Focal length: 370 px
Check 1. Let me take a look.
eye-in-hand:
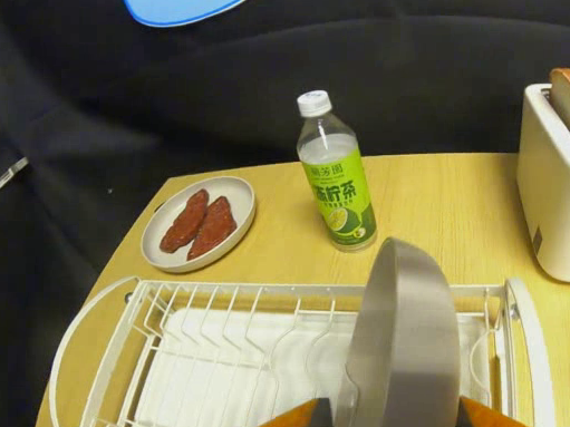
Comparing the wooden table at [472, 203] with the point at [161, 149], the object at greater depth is the point at [161, 149].
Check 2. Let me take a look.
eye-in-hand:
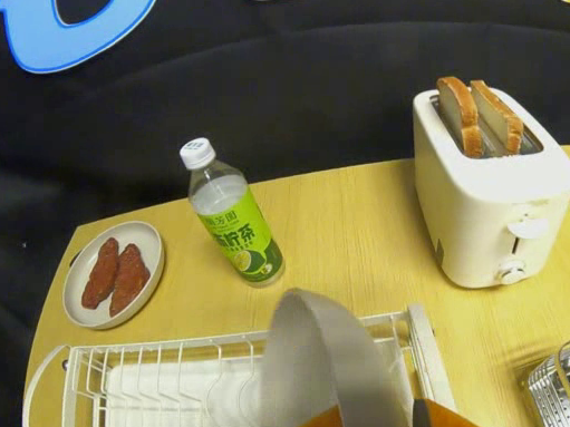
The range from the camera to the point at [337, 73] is 20 inches.
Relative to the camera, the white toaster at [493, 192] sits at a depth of 10 inches.
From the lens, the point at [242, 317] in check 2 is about 16 inches away.
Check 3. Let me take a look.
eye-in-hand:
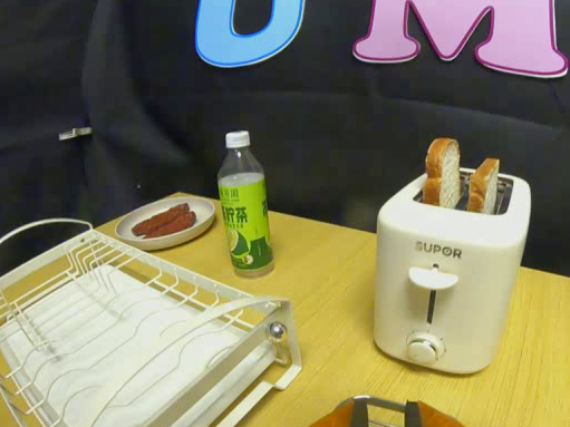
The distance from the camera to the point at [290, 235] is 24 inches.
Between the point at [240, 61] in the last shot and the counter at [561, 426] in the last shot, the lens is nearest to the counter at [561, 426] in the last shot.
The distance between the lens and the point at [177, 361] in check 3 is 13 inches.
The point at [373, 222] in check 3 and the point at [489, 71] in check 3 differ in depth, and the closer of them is the point at [489, 71] in check 3.
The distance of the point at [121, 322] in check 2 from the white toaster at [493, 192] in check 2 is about 18 inches.
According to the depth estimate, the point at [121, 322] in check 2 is 17 inches from the camera.
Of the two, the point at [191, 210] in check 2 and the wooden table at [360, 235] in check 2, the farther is the point at [191, 210] in check 2.
